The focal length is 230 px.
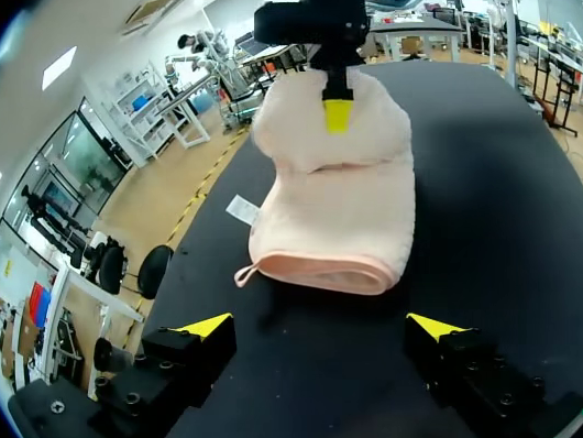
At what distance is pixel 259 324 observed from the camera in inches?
9.51

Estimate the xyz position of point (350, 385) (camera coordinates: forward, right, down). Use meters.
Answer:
(0.166, 0.049, 0.150)

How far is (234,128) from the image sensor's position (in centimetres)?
267.4

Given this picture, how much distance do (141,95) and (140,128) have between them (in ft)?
2.007

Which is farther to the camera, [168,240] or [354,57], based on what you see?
[168,240]

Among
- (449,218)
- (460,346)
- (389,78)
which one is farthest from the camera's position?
(389,78)

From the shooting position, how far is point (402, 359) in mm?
163

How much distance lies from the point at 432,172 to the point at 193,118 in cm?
295.7

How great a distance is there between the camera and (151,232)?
2.044 meters

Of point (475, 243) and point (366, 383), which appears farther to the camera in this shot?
point (475, 243)

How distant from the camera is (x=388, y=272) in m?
0.176

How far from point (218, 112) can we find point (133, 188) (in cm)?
187.4

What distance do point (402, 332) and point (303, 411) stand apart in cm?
12.1

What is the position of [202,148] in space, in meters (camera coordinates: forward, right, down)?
(2.694, -1.124, -0.891)

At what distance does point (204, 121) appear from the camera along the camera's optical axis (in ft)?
11.451

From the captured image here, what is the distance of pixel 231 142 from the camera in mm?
2422

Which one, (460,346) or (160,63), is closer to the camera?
(460,346)

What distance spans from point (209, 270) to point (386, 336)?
25.3 cm

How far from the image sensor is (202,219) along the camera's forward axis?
0.407 meters

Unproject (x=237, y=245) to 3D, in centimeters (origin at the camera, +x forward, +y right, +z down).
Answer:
(33.0, -7.9, 3.8)

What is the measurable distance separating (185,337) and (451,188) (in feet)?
1.015

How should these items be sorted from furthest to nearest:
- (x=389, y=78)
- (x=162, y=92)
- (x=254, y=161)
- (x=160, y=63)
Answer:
(x=162, y=92) > (x=160, y=63) > (x=389, y=78) > (x=254, y=161)

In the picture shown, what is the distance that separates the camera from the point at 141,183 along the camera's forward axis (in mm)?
3135
